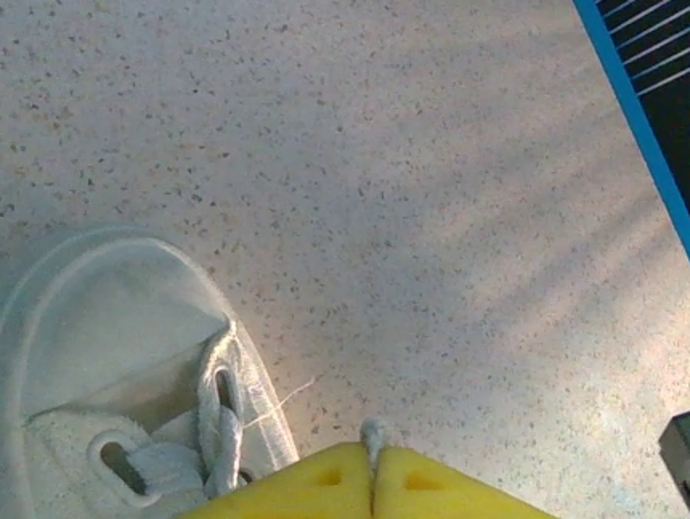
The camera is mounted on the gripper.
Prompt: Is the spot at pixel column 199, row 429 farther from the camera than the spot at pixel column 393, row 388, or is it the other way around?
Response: The spot at pixel column 393, row 388, it's more distant.

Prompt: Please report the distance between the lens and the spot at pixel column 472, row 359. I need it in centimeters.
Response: 35.7 cm, roughly.

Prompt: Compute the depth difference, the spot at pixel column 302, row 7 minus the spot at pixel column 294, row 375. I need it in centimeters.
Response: The spot at pixel column 302, row 7 is farther by 7.2 cm.

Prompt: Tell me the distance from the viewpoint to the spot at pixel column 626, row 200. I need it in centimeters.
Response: Approximately 55.3 cm.

